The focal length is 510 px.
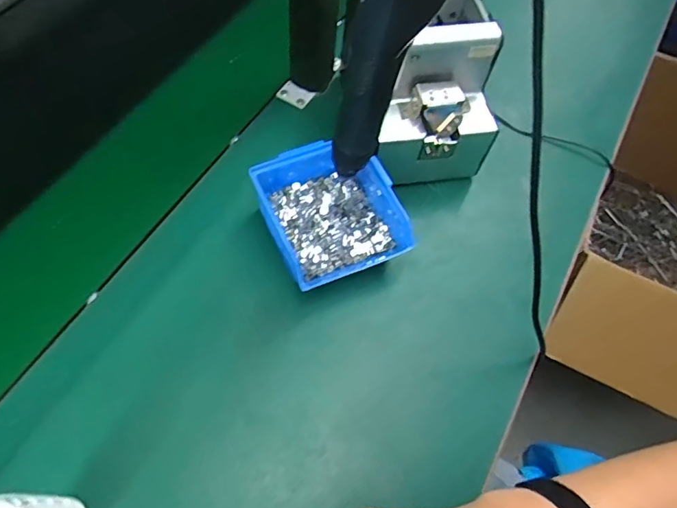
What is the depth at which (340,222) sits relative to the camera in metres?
0.53

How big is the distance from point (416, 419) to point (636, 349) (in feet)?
2.77

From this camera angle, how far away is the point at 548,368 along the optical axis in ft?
3.34

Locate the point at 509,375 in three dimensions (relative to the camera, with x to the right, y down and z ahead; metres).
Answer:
(0.157, 0.111, 0.482)

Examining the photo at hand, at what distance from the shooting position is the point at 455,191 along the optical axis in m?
0.60

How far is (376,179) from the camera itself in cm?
51.3

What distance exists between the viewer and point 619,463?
0.42m

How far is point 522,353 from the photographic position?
19.24 inches

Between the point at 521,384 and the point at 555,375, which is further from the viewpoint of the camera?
the point at 555,375

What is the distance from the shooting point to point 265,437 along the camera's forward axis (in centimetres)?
46.7

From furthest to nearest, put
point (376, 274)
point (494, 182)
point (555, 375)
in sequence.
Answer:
point (555, 375) → point (494, 182) → point (376, 274)

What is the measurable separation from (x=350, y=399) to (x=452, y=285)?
0.15m

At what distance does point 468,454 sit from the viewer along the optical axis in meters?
0.44

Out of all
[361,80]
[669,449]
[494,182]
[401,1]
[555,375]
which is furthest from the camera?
[555,375]

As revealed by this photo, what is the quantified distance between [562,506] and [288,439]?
224 mm

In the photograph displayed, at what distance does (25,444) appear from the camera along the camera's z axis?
408 mm

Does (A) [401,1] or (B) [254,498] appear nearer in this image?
(A) [401,1]

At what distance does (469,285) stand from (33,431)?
419mm

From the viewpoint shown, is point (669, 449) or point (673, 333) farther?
point (673, 333)

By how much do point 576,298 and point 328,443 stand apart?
32.02 inches

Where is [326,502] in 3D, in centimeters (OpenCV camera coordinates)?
(-1.1, 20.2, 41.8)

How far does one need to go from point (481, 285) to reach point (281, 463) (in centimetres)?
25.8

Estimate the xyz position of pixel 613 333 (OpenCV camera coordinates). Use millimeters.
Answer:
(573, 165, 1107)
